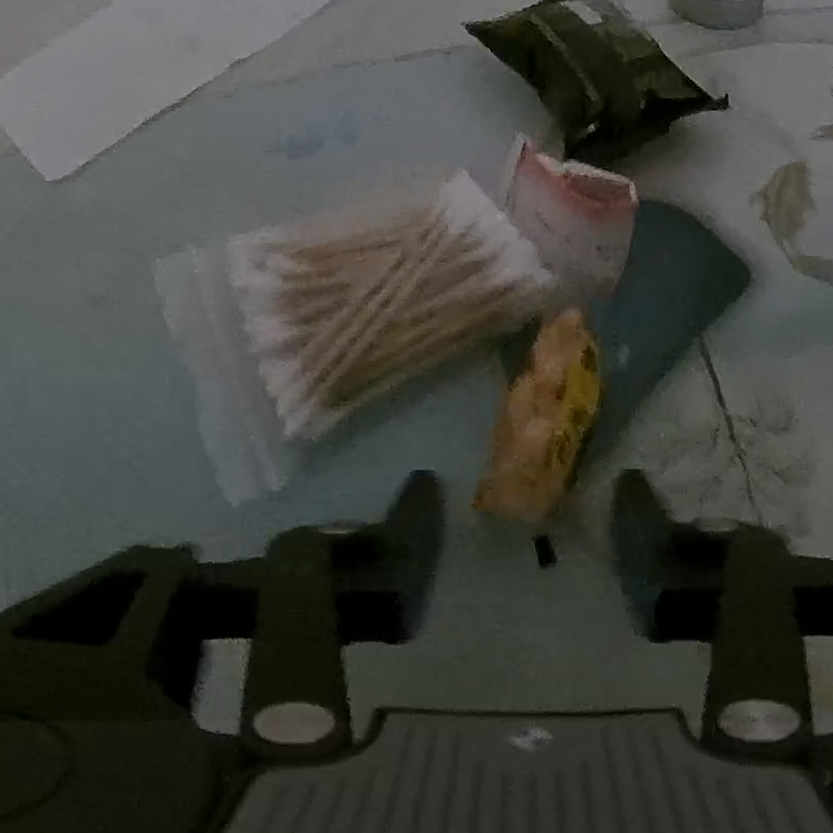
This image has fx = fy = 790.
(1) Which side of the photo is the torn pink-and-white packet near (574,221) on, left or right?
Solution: right
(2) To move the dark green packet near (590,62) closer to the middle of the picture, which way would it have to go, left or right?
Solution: left
